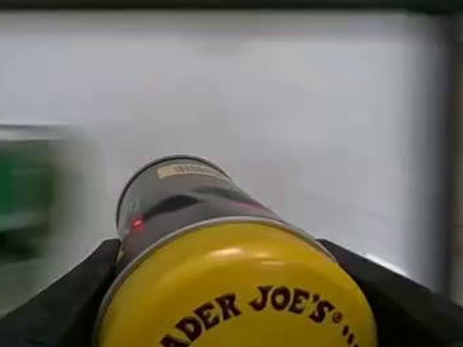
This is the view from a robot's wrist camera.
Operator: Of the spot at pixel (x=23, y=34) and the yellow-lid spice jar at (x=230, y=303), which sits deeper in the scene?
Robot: The spot at pixel (x=23, y=34).
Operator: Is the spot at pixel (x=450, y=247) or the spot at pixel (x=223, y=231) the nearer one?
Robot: The spot at pixel (x=223, y=231).
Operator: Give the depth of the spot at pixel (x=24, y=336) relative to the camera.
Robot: 57 millimeters.
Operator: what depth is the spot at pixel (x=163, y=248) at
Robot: 72 millimeters.
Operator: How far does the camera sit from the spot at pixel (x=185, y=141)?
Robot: 304 millimeters.
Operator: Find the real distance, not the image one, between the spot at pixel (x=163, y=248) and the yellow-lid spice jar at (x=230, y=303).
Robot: 14 millimeters.
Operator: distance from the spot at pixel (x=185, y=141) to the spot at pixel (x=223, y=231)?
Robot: 236 millimeters.
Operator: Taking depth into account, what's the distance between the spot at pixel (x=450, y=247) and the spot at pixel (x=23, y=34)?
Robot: 333 millimeters.
